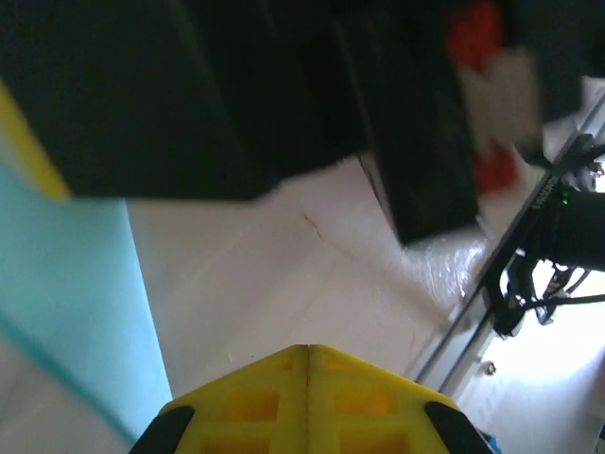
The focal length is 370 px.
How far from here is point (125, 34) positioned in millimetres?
51

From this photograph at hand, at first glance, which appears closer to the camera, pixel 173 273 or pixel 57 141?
pixel 57 141

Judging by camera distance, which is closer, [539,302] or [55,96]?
[55,96]

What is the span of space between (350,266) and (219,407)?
0.373 ft

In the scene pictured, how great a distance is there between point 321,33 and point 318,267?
114 mm

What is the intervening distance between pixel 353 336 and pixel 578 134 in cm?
31.5

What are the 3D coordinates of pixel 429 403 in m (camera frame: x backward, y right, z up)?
(-0.063, 0.022, -0.030)

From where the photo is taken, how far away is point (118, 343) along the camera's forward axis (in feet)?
0.366

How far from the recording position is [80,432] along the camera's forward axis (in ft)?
0.355

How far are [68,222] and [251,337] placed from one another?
0.075 metres

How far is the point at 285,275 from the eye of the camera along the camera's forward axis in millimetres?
148

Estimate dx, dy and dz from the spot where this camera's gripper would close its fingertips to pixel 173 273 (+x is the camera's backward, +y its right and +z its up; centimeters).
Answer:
(-2.6, -4.3, 2.0)

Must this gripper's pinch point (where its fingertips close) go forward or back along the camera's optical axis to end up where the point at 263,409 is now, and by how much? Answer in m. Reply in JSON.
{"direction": "back", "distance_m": 0.021}

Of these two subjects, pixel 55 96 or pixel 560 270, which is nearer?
pixel 55 96

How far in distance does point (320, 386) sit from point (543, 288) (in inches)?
11.51

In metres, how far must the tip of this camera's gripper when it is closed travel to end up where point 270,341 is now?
0.057

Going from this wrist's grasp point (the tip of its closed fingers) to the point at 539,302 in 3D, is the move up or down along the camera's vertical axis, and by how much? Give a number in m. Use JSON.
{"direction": "down", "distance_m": 0.023}

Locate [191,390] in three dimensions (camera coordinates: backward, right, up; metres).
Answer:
(-0.129, -0.039, -0.057)

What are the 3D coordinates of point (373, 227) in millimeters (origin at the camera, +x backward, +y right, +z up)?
(-177, 34, 0)

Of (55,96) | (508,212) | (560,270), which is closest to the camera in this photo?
(55,96)

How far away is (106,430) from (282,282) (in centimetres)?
7.4

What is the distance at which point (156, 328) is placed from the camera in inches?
4.66

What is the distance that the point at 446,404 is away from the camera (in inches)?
2.48

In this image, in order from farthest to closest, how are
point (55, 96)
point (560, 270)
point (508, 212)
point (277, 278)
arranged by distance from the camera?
point (560, 270)
point (508, 212)
point (277, 278)
point (55, 96)

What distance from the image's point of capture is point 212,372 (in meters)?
0.133

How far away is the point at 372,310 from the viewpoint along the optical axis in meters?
0.186

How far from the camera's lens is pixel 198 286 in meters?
0.125
